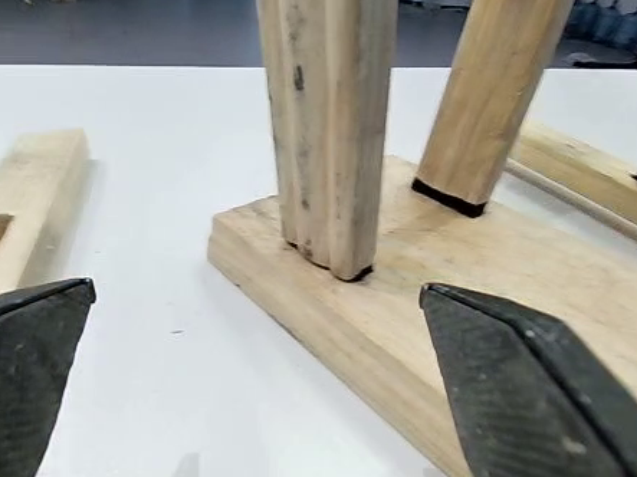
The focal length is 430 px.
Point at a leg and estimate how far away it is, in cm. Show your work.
Position in the image: (515, 23)
Endpoints: (463, 34), (545, 64)
Size in the image = sqrt((545 - 463)**2 + (64 - 34)**2) = 87 px
Actual size ~ 3.7 cm
Distance = focal length * actual size / size in the image = 430 * 3.7 / 87 = 18.3 cm
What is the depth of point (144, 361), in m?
0.160
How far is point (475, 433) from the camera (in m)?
0.075
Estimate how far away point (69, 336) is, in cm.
8.7
